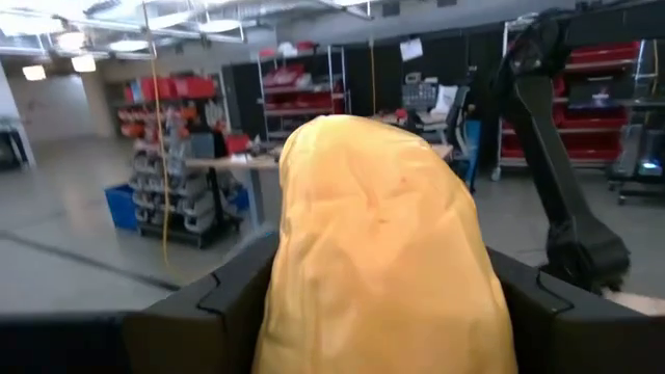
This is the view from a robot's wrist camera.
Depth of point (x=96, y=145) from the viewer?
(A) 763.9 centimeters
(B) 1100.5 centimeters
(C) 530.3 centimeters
(C)

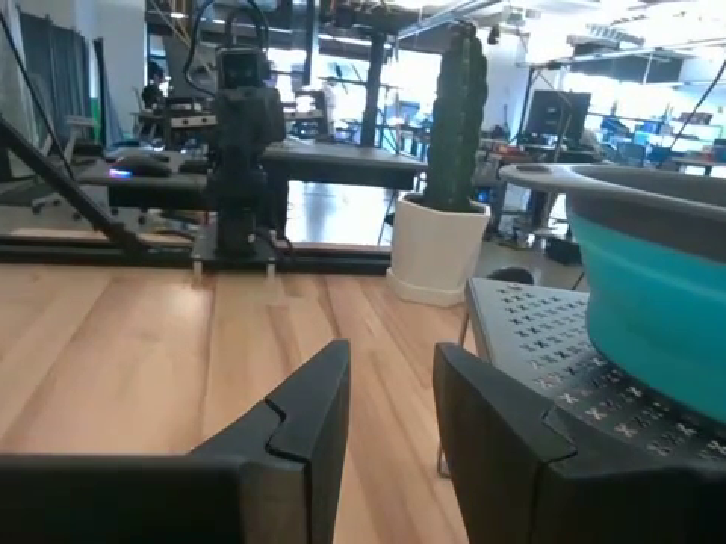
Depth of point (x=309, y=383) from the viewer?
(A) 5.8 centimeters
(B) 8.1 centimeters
(B)

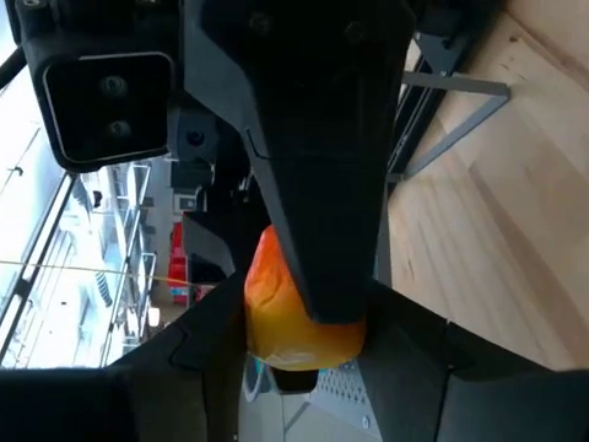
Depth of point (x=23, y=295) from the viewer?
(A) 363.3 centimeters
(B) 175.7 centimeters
(A)

